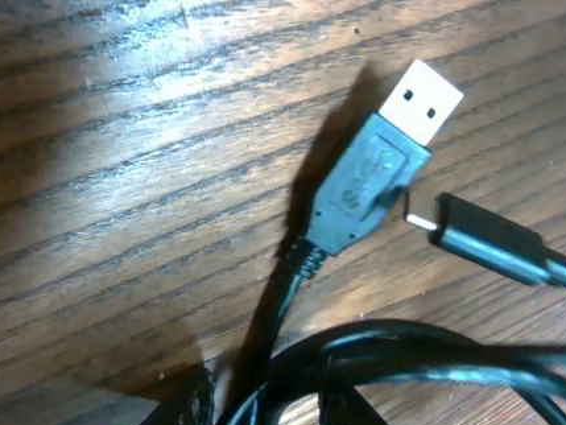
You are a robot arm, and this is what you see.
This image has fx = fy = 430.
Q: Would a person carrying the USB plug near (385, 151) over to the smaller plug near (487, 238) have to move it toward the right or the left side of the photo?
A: right
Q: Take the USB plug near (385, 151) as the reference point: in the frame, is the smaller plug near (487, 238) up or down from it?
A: down
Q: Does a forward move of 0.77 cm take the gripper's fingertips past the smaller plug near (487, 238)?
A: no
